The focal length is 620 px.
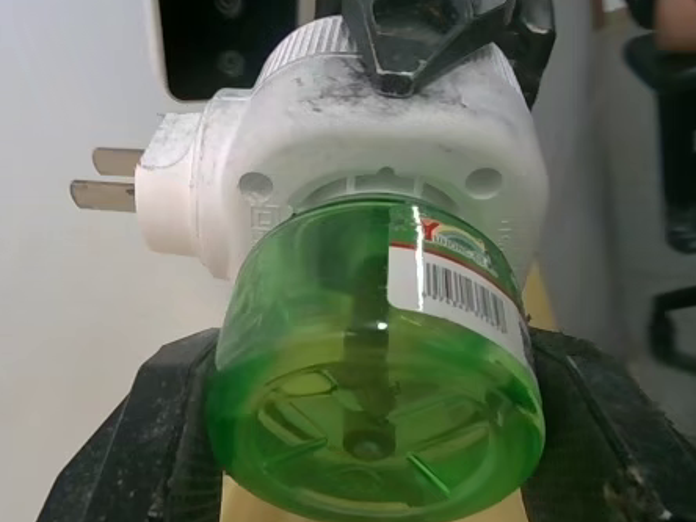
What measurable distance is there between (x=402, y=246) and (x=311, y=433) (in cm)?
2.6

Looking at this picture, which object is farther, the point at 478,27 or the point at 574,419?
the point at 478,27

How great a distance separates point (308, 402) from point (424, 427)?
0.015 meters

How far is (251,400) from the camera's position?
72mm

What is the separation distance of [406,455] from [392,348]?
1.9 centimetres

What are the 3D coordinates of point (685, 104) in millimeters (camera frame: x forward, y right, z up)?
(889, 459, 212)

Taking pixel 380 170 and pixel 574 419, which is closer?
pixel 574 419

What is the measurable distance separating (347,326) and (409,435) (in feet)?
0.061

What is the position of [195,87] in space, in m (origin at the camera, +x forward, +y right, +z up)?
(0.194, -0.048, 0.054)

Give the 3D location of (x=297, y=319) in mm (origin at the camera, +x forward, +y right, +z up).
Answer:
(71, -6, -7)

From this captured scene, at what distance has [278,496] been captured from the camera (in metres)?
0.082

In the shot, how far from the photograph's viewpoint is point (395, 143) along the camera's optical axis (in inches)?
3.62

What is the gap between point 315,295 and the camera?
2.88 inches

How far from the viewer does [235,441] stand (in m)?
0.075

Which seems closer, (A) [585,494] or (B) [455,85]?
(A) [585,494]

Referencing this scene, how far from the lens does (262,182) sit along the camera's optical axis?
0.099 metres

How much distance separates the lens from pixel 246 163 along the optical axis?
9.4 cm

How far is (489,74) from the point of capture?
0.334 feet

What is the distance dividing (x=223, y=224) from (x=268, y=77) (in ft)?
0.082

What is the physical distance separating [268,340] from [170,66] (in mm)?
144

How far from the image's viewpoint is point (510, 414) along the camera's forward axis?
2.87 inches
